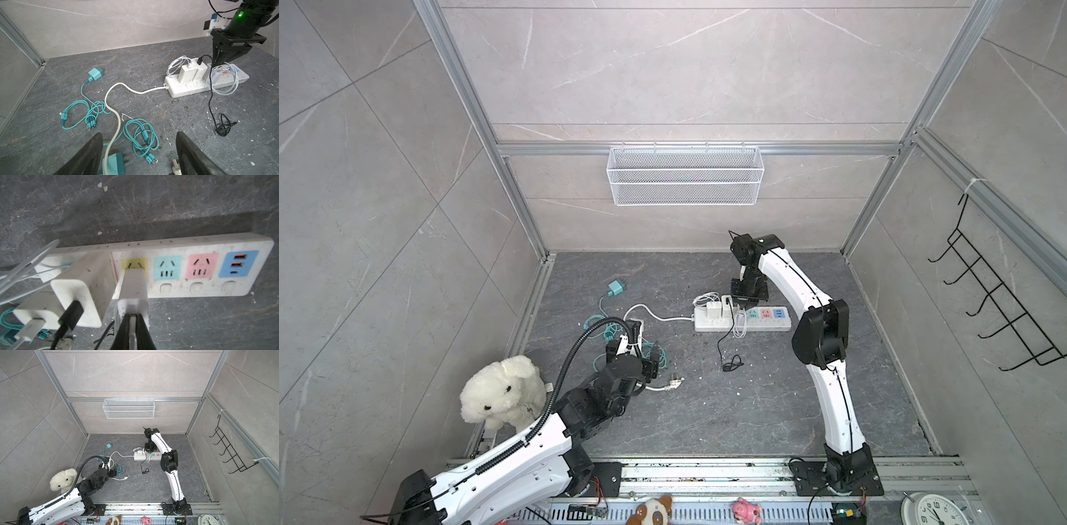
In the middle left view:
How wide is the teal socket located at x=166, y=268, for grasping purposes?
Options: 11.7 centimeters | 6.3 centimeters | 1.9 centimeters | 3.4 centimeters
3.4 centimeters
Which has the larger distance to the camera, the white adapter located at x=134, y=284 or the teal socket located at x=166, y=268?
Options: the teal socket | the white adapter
the teal socket
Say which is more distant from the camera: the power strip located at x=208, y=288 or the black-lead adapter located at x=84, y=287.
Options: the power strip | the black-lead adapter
the power strip
